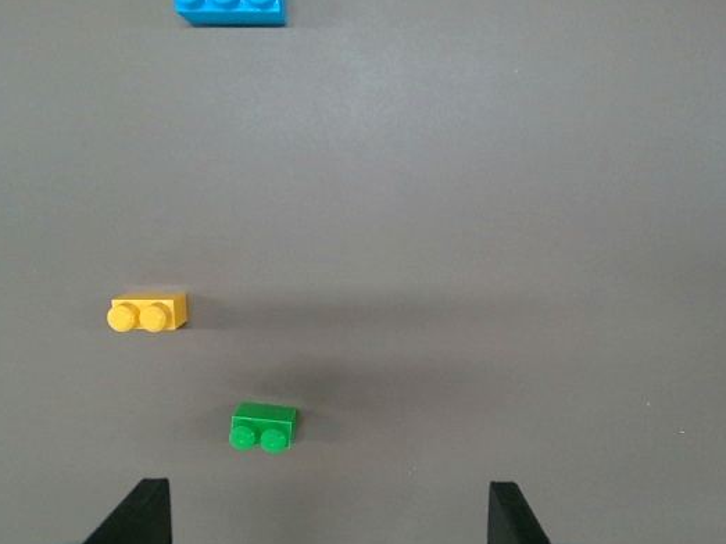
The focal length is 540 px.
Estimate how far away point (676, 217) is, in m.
0.552
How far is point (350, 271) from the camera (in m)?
0.563
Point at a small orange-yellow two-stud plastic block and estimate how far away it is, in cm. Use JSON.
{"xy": [147, 311], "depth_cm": 52.2}
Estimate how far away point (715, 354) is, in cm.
58.1
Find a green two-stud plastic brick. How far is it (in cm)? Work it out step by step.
Position in the image: (263, 426)
Endpoints: (231, 425), (295, 431)
Size in pixels = sqrt((295 - 231)**2 + (431 - 425)**2) = 64 px
Physical size ~ 6.5 cm
Distance = focal length * physical size / size in pixels = 540 * 6.5 / 64 = 54.8 cm
